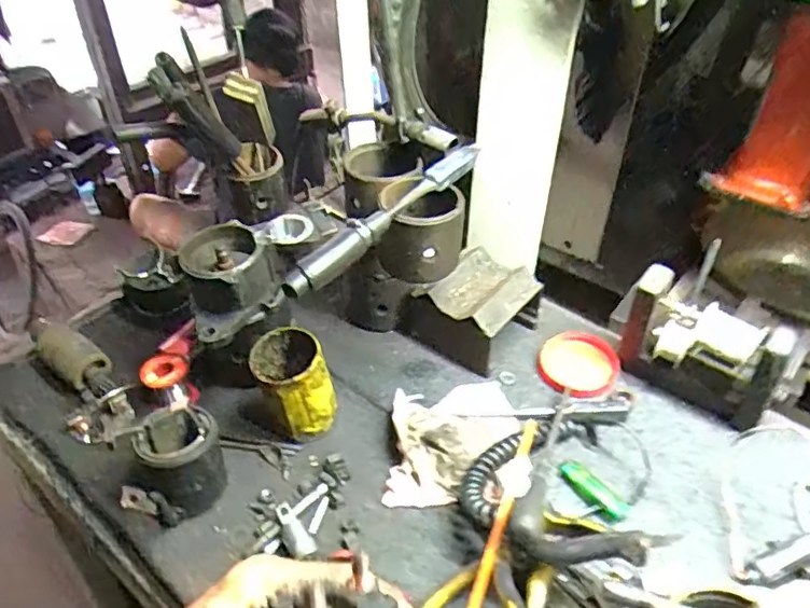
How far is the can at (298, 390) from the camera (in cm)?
68.3
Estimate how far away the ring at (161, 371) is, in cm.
73.0
